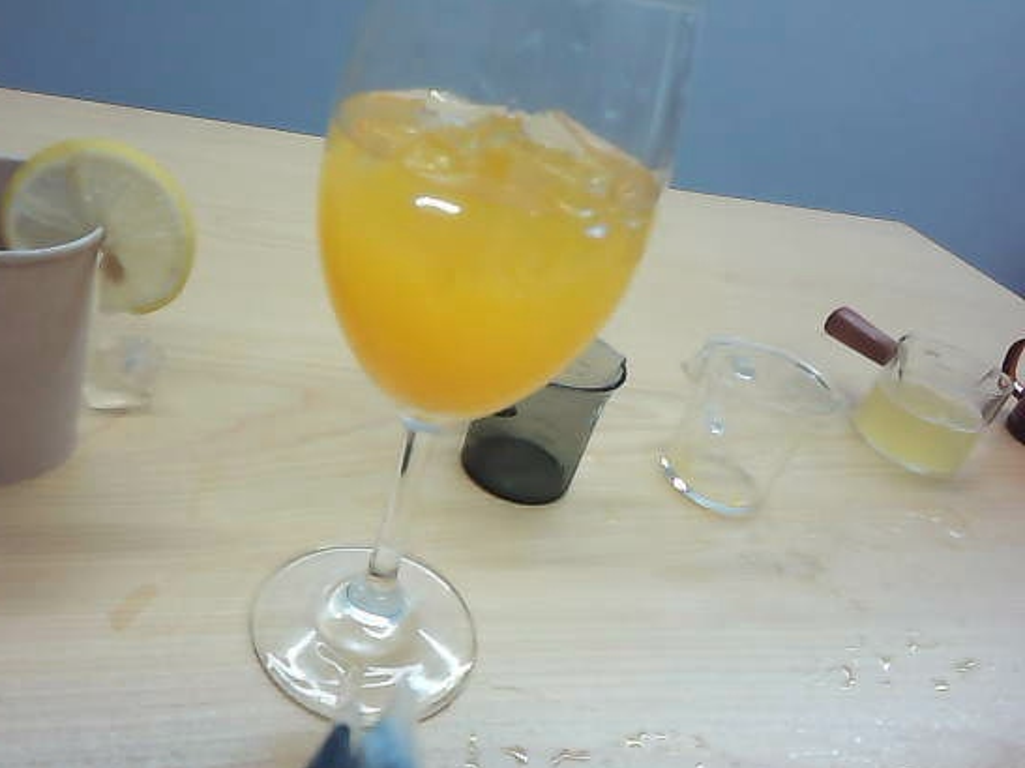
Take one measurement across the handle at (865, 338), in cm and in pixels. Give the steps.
Actual size ≈ 4.2 cm
Endpoints: (830, 314), (892, 356)
Size in pixels = sqrt((892 - 830)^2 + (356 - 314)^2) = 75 px
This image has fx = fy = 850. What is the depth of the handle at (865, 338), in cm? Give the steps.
Depth = focal length * actual size / size in pixels = 850 * 4.2 / 75 = 47.6 cm
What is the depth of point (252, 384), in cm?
38.3
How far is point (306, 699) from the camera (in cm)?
25.2
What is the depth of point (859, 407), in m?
0.493
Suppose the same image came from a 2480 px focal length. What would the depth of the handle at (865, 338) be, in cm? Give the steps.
Depth = focal length * actual size / size in pixels = 2480 * 4.2 / 75 = 138.9 cm
